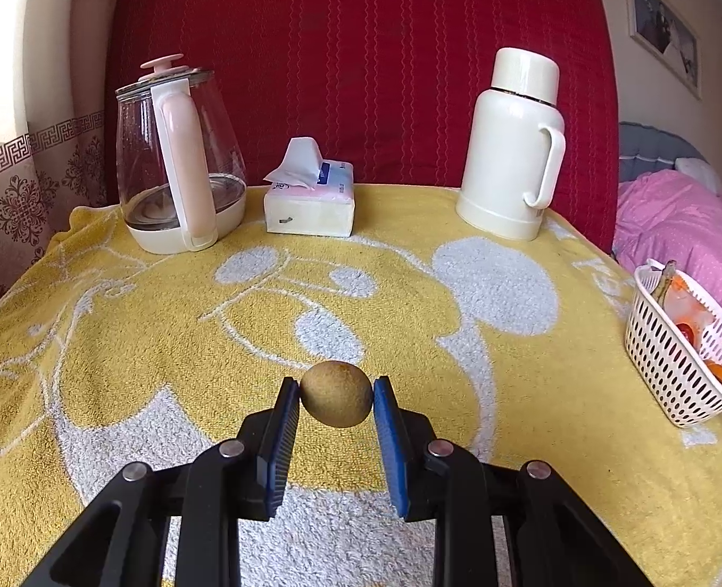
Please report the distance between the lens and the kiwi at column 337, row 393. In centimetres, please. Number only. 11.5
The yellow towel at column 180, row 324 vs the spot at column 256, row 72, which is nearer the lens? yellow towel at column 180, row 324
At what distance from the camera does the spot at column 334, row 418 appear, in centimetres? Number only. 11.6
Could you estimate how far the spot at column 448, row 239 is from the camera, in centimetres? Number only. 36.1
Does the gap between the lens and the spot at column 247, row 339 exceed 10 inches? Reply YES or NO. NO.
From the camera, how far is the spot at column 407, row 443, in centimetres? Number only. 8.0
